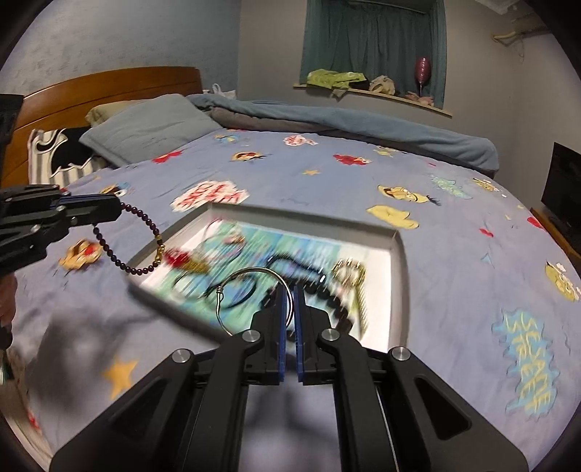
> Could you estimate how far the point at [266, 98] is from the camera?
204.7 cm
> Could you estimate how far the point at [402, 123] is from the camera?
90.9 cm
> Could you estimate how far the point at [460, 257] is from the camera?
26.7 cm
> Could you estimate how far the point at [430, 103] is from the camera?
157.3 cm
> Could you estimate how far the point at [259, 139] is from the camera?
89.6 cm
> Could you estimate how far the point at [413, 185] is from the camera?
51.7 cm
